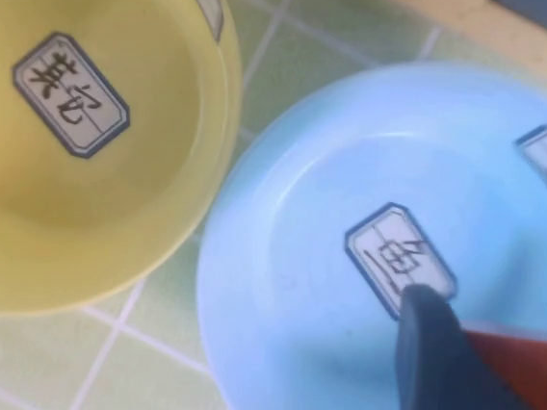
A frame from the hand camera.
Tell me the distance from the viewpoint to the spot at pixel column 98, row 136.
19.9 centimetres
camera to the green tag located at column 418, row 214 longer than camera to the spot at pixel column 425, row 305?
Not found
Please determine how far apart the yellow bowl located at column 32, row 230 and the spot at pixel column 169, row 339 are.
5.9 centimetres
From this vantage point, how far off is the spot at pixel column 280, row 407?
17.6 centimetres
